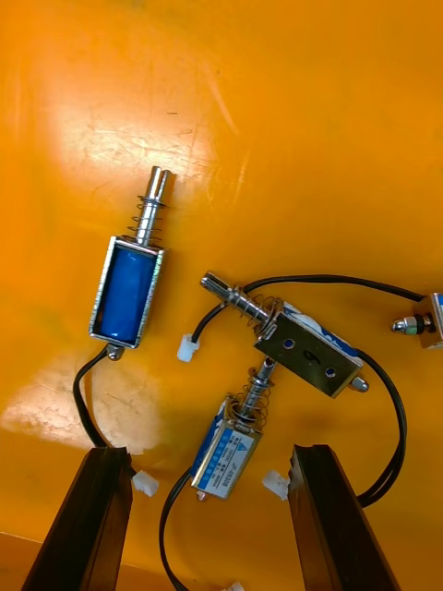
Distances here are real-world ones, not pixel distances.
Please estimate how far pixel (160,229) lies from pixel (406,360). 3.5 inches
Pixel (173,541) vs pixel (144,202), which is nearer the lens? pixel (144,202)
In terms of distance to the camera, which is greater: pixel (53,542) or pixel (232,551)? pixel (232,551)
